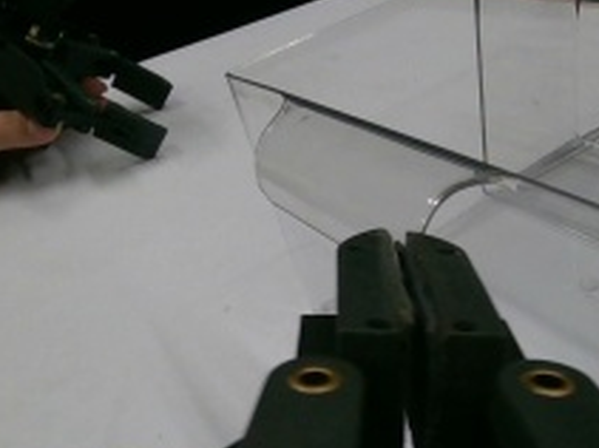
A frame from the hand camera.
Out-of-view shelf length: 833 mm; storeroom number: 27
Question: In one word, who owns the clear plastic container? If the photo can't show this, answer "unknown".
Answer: Unknown

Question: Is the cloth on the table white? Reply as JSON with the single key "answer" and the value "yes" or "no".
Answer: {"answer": "yes"}

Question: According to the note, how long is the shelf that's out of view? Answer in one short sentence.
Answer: The shelf is 833 mm long.

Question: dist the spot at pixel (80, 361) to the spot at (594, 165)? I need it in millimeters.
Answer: Roughly 246 millimeters

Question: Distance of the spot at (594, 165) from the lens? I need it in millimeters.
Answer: Roughly 287 millimeters

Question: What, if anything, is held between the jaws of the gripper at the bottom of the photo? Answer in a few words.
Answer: Nothing, the jaws are closed

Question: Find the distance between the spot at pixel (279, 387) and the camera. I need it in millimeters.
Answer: Roughly 71 millimeters

